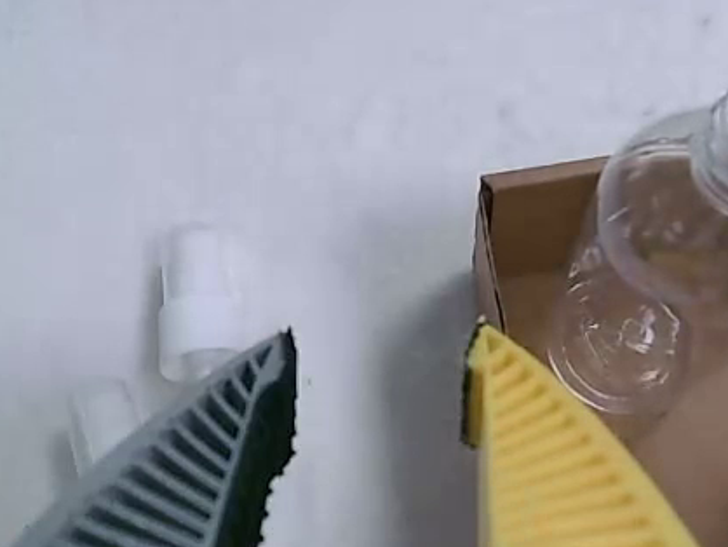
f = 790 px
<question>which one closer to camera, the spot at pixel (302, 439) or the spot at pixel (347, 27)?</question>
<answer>the spot at pixel (302, 439)</answer>
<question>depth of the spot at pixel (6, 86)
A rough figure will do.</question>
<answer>approx. 274 millimeters</answer>
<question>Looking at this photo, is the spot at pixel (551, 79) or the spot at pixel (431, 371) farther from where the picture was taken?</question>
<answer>the spot at pixel (551, 79)</answer>
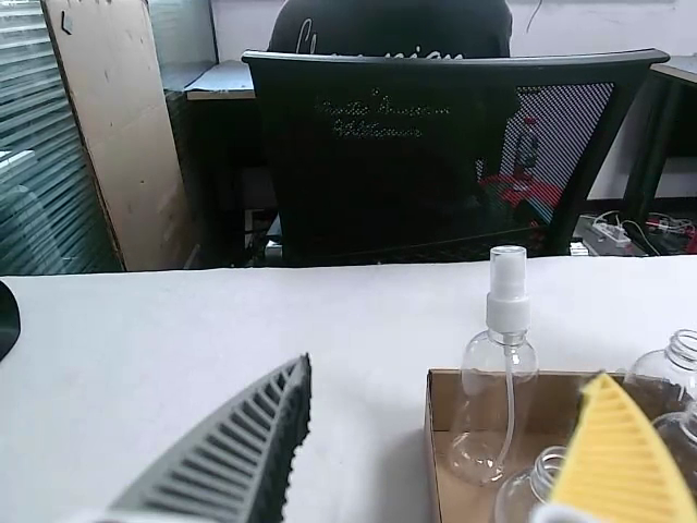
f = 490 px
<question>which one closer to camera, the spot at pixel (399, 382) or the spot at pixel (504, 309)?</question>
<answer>the spot at pixel (504, 309)</answer>
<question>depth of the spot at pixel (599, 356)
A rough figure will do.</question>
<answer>approx. 405 millimeters</answer>
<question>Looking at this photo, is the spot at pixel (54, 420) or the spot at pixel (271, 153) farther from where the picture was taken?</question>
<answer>the spot at pixel (271, 153)</answer>
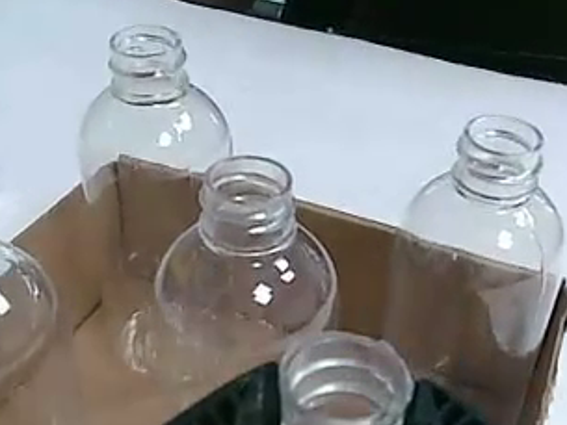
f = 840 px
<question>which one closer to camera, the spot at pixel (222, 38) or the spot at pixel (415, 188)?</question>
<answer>the spot at pixel (415, 188)</answer>
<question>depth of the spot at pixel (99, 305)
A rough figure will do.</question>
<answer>approx. 307 millimeters</answer>
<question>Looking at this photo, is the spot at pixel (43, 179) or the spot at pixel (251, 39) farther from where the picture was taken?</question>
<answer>the spot at pixel (251, 39)</answer>
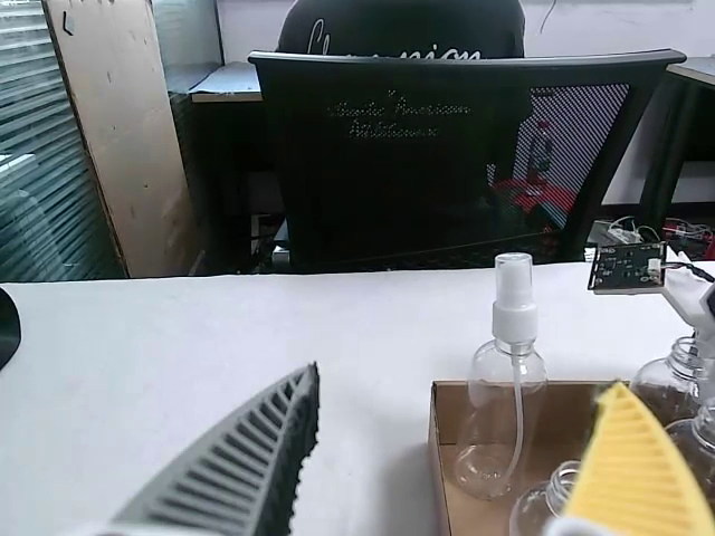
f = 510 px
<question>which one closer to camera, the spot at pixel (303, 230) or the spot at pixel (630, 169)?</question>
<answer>the spot at pixel (303, 230)</answer>
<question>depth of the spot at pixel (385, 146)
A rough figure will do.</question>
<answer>approx. 597 millimeters</answer>
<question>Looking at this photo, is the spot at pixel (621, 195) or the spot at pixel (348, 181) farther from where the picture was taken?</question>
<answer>the spot at pixel (621, 195)</answer>
